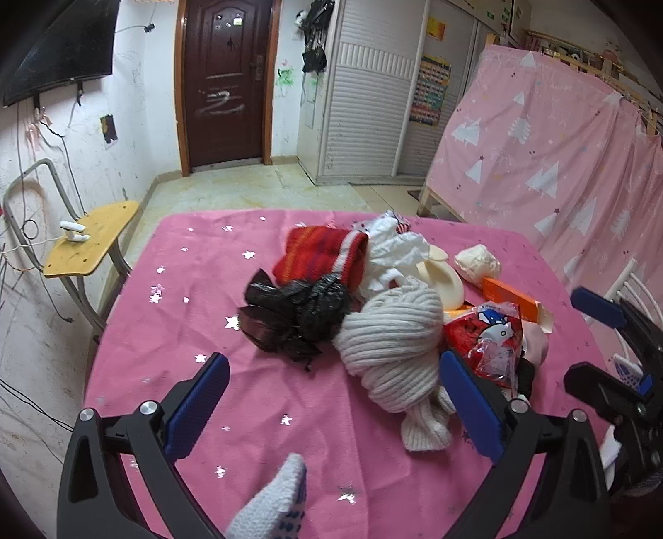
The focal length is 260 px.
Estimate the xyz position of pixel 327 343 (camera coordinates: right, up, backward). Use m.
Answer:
(-0.004, -0.045, -0.183)

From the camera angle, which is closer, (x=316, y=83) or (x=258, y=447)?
(x=258, y=447)

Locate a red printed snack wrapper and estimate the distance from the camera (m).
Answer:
(487, 336), 0.131 m

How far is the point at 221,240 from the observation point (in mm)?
249

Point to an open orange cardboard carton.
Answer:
(513, 297)

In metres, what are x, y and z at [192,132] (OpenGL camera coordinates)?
(-1.304, 1.398, -1.799)

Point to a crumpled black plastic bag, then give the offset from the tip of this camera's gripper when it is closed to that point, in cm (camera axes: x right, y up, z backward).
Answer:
(298, 317), offset (-2.2, 1.2, -3.2)

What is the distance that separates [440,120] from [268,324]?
2.594 m

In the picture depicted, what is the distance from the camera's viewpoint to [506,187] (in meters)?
1.146

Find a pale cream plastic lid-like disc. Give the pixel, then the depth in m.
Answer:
[441, 282], 0.195 m

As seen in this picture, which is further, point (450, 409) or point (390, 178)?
point (390, 178)

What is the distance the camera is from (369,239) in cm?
21.7

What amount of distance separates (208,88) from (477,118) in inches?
85.68

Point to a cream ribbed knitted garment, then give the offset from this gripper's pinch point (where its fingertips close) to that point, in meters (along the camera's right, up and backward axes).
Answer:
(394, 336), offset (0.033, 0.006, -0.002)

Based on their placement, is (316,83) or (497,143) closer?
(497,143)

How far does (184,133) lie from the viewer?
5.697 ft

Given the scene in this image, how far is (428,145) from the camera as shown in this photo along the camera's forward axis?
6.862ft

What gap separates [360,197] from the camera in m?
1.978

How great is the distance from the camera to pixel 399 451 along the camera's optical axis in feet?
0.430

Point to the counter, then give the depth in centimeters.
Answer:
[191,290], 19.9 centimeters

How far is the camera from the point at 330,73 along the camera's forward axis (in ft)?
4.428

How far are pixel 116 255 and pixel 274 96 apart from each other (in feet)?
6.369

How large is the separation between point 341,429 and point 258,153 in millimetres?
2618
